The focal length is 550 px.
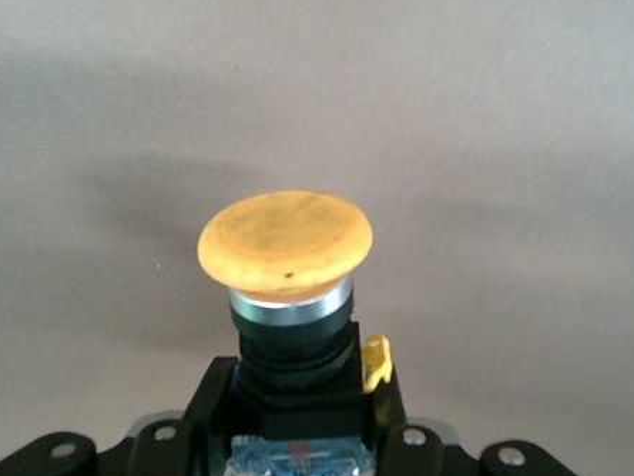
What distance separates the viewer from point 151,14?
0.205 meters

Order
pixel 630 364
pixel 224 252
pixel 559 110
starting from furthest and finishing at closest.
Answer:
pixel 630 364, pixel 559 110, pixel 224 252

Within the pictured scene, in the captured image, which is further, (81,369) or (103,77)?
(81,369)

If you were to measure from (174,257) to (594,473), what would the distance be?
0.214 metres

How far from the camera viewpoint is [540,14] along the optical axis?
0.201m

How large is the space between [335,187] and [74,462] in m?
0.138

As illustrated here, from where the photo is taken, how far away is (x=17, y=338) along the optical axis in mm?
242

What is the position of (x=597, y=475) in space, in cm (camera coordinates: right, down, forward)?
(13.0, 10.9, 25.5)

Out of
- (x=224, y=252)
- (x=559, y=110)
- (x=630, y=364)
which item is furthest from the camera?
(x=630, y=364)

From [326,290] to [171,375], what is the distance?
0.471 ft

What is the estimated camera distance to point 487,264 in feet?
0.749

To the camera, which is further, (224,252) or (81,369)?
(81,369)

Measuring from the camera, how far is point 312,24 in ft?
0.670

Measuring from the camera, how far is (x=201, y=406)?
0.454 ft

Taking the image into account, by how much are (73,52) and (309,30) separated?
9.1 centimetres

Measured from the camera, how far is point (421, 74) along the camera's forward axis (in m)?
0.208

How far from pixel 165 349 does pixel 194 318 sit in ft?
0.064

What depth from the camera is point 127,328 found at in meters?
0.239

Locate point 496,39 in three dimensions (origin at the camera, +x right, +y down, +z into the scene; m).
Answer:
(0.069, -0.076, 0.204)

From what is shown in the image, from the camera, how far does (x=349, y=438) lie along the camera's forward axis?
13.9 centimetres

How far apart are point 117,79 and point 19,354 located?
126 millimetres

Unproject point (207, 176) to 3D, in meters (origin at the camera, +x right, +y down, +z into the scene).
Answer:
(-0.043, -0.025, 0.221)

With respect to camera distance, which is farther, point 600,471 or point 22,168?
point 600,471
